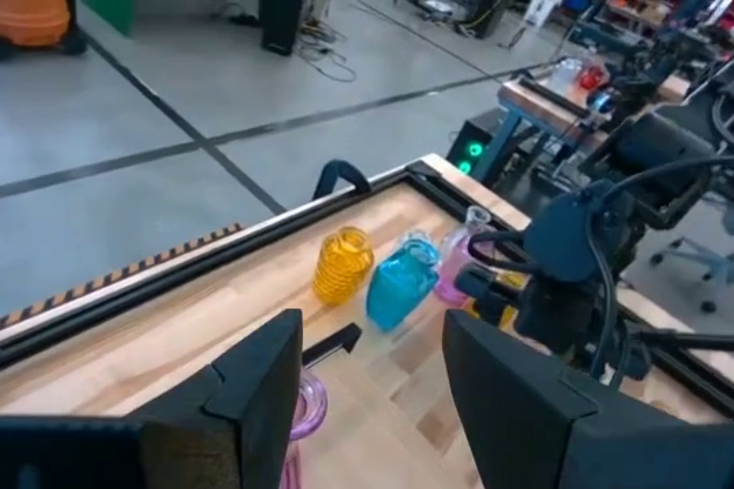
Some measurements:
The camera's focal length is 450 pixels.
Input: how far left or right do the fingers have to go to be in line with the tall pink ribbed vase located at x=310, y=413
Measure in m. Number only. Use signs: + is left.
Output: 0.022
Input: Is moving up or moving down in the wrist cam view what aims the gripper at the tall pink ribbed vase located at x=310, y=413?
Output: down
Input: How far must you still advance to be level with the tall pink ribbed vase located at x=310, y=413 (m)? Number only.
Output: 0.055
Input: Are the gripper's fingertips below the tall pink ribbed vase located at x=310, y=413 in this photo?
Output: no
